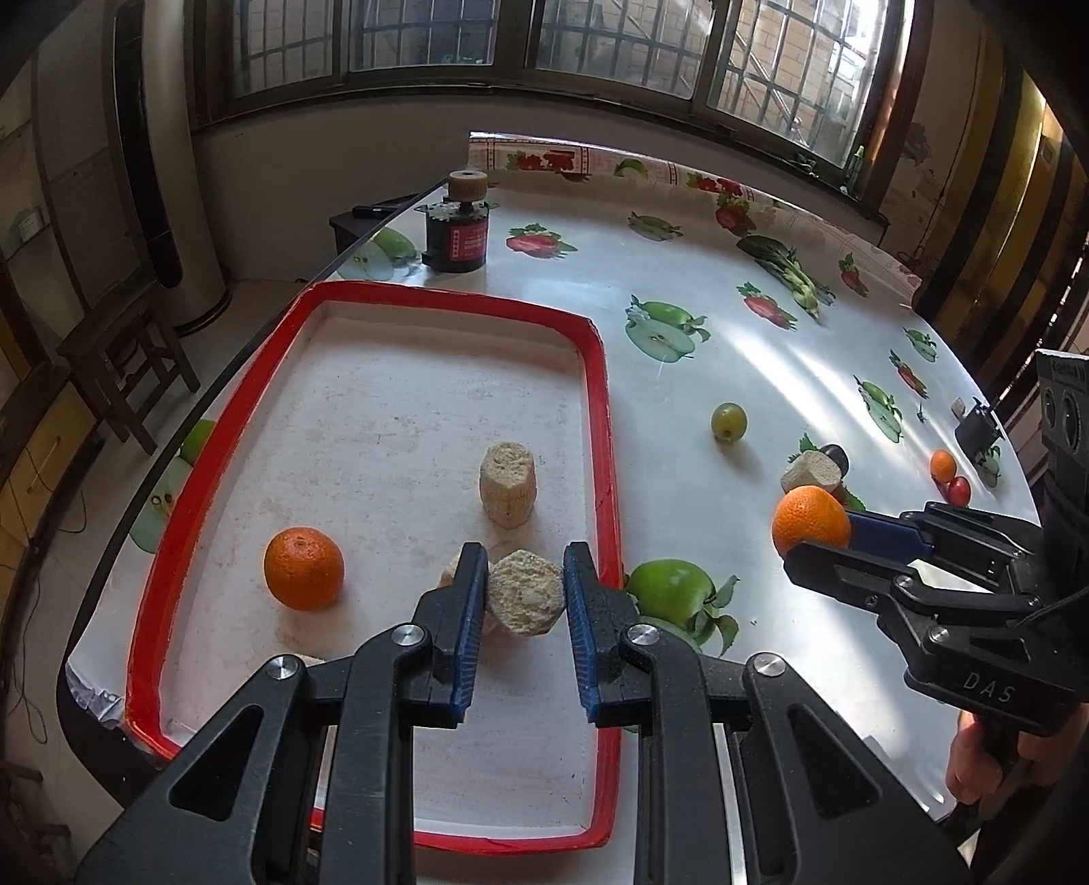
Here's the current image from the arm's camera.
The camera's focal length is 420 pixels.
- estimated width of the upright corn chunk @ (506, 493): 26 mm
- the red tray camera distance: 225 mm
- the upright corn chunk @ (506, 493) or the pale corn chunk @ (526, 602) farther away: the upright corn chunk
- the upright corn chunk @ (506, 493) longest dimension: 43 mm
